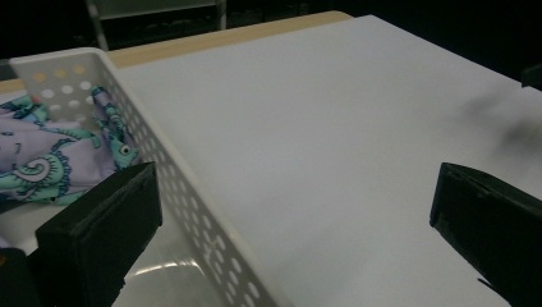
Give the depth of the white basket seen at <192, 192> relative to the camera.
Maybe 0.162 m.
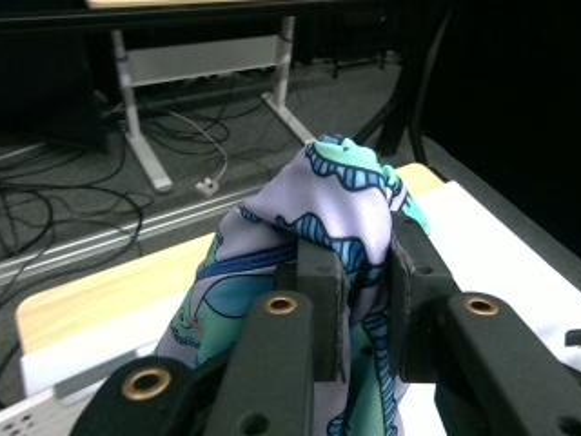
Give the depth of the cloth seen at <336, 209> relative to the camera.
Maybe 0.090 m.
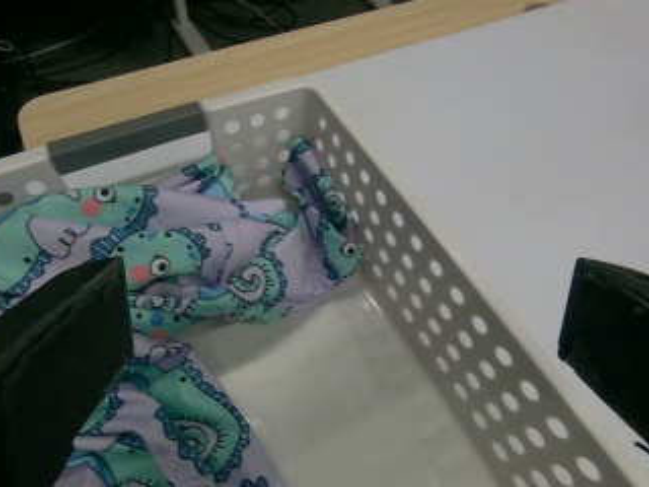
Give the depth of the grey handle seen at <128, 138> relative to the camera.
Maybe 0.217 m.
